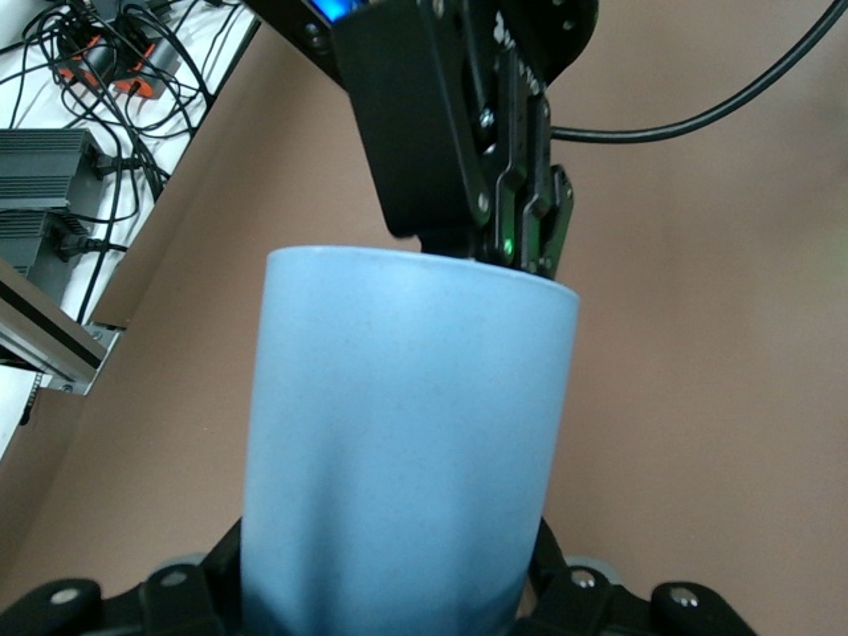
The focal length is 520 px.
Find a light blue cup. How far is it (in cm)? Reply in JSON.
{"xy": [414, 370], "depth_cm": 9.3}
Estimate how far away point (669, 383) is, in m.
0.530
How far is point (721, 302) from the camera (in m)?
0.576
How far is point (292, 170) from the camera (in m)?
0.636
